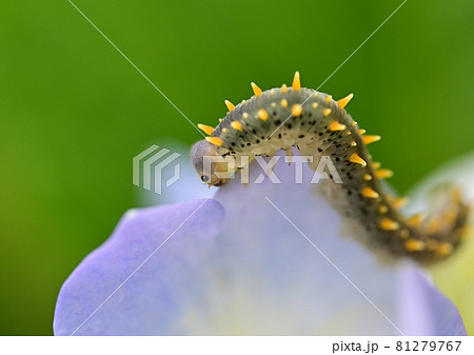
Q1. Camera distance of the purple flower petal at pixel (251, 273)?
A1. 0.060 m

